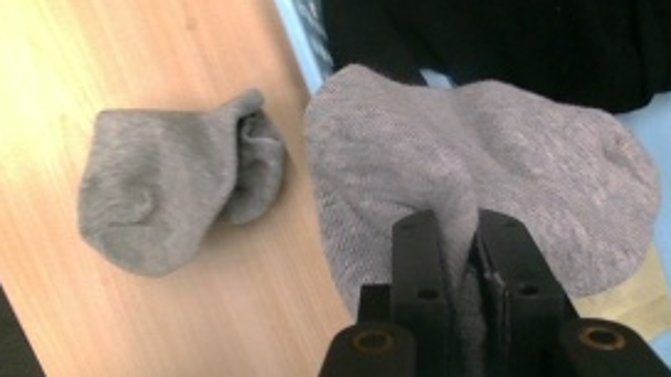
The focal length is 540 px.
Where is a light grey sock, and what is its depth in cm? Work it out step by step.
Pixel: (183, 166)
Endpoints: (80, 201), (283, 171)
Size in the image = sqrt((283 - 80)^2 + (201 - 171)^2) = 205 px
Physical size ≈ 9.6 cm
Distance = focal length * physical size / size in the image = 540 * 9.6 / 205 = 25.3 cm
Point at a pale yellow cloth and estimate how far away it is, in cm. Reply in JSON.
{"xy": [637, 304], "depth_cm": 28.1}
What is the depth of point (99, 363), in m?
0.294
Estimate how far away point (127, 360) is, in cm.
29.4
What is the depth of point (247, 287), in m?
0.289
